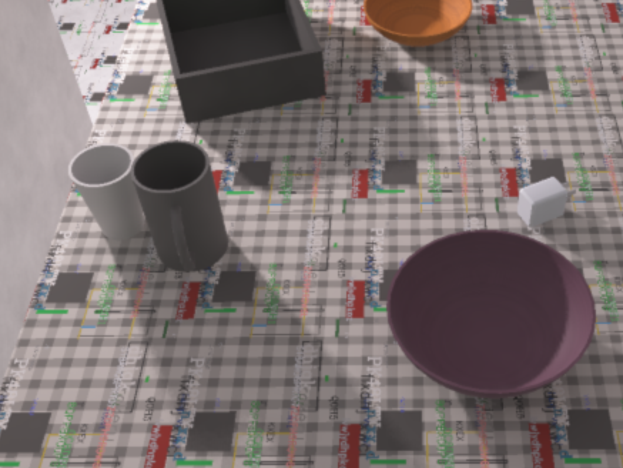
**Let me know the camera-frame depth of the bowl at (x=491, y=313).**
82.3 cm

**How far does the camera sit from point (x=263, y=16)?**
121.2 cm

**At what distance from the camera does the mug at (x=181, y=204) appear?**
83.2 cm

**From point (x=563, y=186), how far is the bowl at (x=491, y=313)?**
18.2 cm

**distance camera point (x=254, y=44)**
116.6 cm

